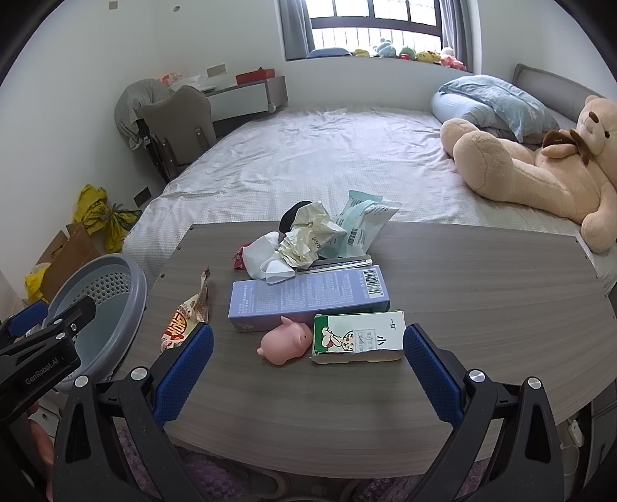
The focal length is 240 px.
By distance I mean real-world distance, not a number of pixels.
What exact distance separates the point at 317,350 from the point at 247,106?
143.4cm

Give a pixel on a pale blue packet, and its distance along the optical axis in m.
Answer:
(358, 228), 0.268 m

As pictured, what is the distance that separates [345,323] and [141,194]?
5.986ft

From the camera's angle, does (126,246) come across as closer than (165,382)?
No

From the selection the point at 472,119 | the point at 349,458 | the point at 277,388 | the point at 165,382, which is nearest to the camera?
the point at 165,382

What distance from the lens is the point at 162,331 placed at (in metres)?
0.24

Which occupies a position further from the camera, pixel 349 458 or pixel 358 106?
pixel 358 106

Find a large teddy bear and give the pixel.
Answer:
[540,166]

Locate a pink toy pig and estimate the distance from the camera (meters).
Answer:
(285, 342), 0.194 meters

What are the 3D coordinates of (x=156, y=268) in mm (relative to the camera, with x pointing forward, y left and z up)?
(525, 397, -26)

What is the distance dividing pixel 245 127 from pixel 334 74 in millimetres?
769

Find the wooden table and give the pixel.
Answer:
[462, 294]

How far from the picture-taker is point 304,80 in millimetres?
1355

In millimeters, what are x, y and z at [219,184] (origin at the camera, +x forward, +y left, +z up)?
(685, 282, 232)

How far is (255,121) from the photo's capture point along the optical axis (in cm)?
125.9

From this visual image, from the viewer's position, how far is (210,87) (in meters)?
1.31

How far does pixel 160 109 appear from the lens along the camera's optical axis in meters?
0.91

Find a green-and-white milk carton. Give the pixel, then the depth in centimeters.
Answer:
(358,338), 18.6 centimeters

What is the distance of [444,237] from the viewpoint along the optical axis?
294 mm

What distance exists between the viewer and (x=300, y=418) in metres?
0.17

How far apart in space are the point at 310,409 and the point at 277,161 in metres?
0.75

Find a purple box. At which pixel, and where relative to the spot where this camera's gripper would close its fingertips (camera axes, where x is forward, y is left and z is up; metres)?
[308, 297], offset (0.086, 0.001, 0.000)

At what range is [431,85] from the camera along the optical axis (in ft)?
3.87
